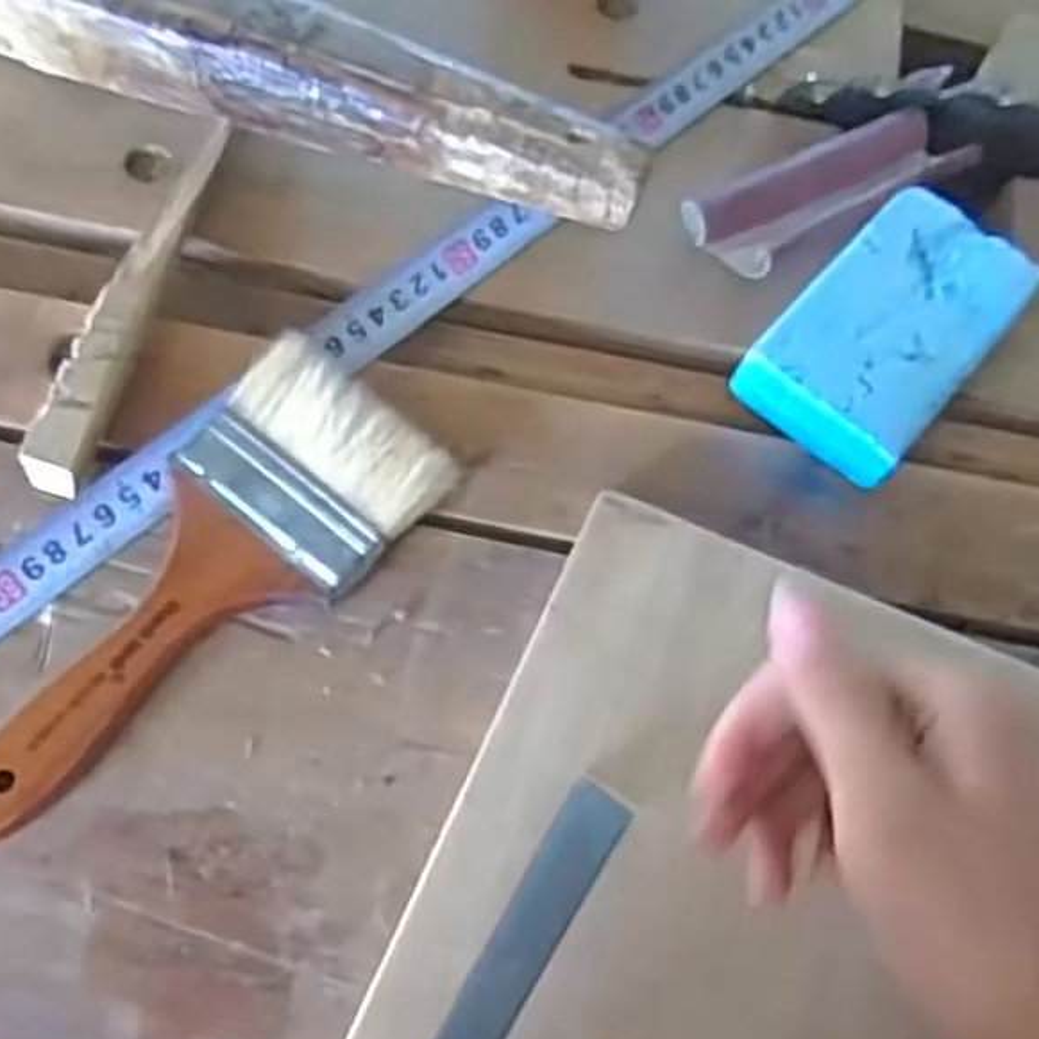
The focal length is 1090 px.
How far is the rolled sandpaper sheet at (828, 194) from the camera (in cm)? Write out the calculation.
Endpoints: (710, 255), (969, 144)
Actual span ≈ 10.5 cm
Apparent span = √((969 - 710)² + (255 - 144)²) = 282 px
Distance from the camera = focal length × actual span / apparent span = 1090 × 10.5 / 282 = 40.6 cm
